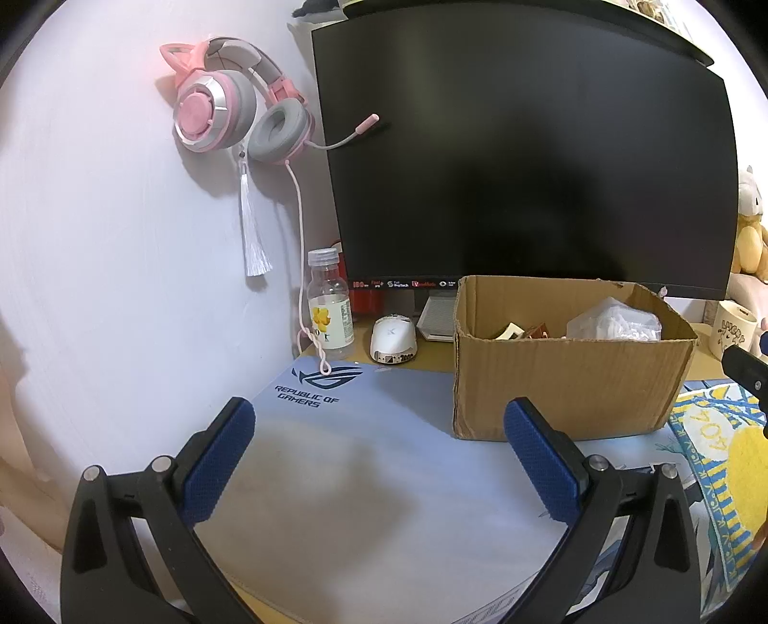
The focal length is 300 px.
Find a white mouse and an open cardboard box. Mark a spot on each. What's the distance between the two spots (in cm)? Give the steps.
White mouse: at (394, 341), depth: about 38.0 cm
Open cardboard box: at (567, 384), depth: about 18.2 cm
Difference in the image plane: about 12.0 cm
Depth difference = 38.0 - 18.2 = 19.8 cm
Total distance = sqrt(difference in the image plane^2 + depth difference^2) = sqrt(12.0^2 + 19.8^2) = 23.2 cm
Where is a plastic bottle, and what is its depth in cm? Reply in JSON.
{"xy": [329, 307], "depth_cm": 37.3}
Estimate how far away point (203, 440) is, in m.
0.072
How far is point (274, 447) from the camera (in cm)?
25.0
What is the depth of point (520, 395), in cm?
19.9
